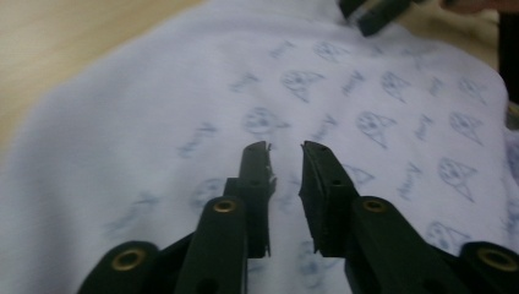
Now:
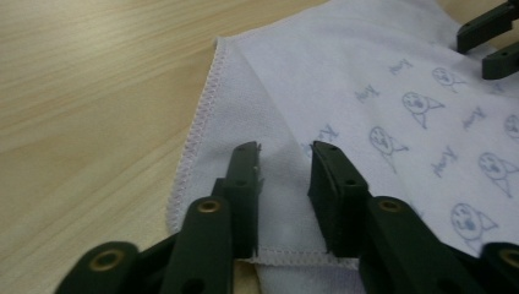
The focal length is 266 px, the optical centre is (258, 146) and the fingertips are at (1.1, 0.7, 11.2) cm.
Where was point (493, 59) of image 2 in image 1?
[367, 19]
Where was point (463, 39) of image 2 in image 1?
[344, 7]
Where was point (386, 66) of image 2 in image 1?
[266, 52]
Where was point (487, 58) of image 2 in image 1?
[362, 19]
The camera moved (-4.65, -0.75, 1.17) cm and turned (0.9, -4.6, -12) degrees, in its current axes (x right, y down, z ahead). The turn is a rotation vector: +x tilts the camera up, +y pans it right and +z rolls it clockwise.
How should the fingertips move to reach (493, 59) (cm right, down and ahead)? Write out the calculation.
In image 1: (367, 19)
Lens distortion: small
Corrected for the turn = (367, 19) rotated by (-0.9, 4.6, 12) degrees = (417, 47)
Parallax in x = 417 - 493 = -76 px
Pixels from centre = 417 - 258 = 159 px
Depth = (focal length * move right - pixels from centre * move ahead) / parallax = (266 * (-4.65) - 159 * 1.17) / (-76) = (-1236.9 - 186.03) / (-76) = -1422.93 / (-76) = 18.7 cm
Right of the camera ≈ 16.7 cm
Down from the camera ≈ -6.2 cm
Offset = (right, down, depth) - fingertips = (16.7, -6.2, 18.7) - (1.1, 0.7, 11.2) = (15.6, -6.9, 7.5) cm
Between the fingers? no
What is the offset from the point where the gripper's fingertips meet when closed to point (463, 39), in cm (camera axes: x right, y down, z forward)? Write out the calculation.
In image 1: (344, 7)
Lens distortion: small
Corrected for the turn = (344, 7) rotated by (-0.9, 4.6, 12) degrees = (395, 31)
Parallax in x = 395 - 463 = -68 px
Pixels from centre = 395 - 258 = 137 px
Depth = (focal length * move right - pixels from centre * move ahead) / parallax = (266 * (-4.65) - 137 * 1.17) / (-68) = (-1236.9 - 160.29) / (-68) = -1397.19 / (-68) = 20.5 cm
Right of the camera ≈ 16.0 cm
Down from the camera ≈ -8.4 cm
Offset = (right, down, depth) - fingertips = (16.0, -8.4, 20.5) - (1.1, 0.7, 11.2) = (14.9, -9.1, 9.3) cm
Between the fingers? no
